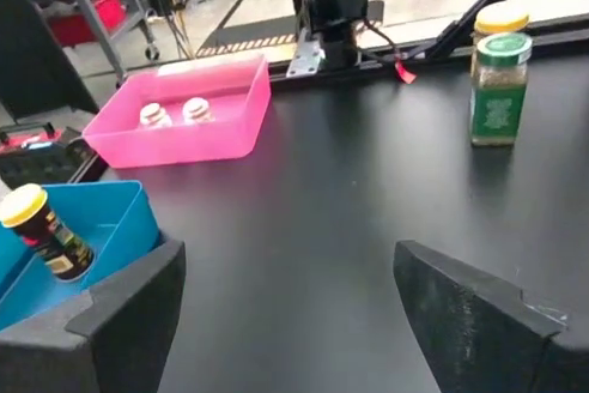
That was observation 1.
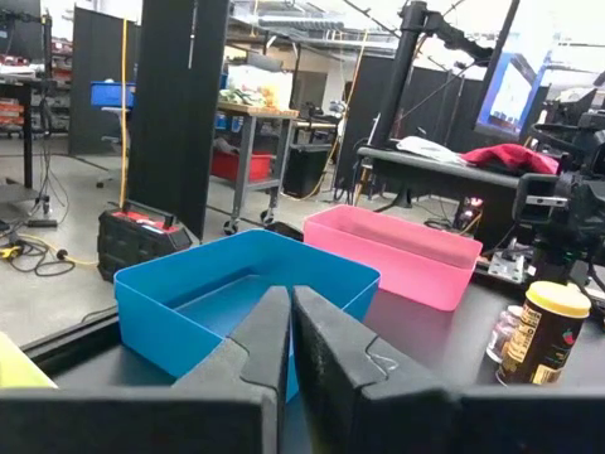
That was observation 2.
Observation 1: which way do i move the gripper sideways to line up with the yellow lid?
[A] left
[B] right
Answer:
A
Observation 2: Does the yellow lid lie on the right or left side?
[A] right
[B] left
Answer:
A
